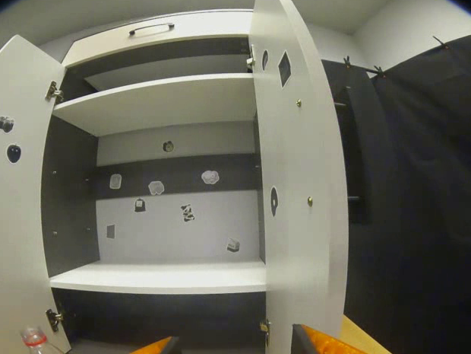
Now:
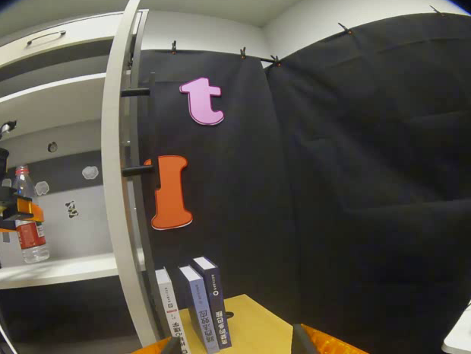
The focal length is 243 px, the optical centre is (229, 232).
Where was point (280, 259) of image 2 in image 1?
[384, 281]
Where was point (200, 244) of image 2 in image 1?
hidden
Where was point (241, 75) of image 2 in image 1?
[351, 86]
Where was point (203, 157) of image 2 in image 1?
hidden
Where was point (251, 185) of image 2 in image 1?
[366, 202]
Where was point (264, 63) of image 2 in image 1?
[370, 74]
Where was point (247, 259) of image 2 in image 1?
[354, 278]
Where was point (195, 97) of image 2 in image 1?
hidden
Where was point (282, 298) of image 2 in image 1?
[377, 321]
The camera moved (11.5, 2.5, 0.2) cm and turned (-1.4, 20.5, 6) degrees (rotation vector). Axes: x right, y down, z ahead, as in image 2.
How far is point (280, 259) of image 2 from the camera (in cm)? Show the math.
Same point in image 1: (384, 281)
Lens distortion: too large to triangulate
Depth by eye ≈ 112.3 cm
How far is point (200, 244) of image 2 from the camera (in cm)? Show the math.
Same point in image 1: hidden, so can't triangulate
Depth by eye ≈ 97.2 cm
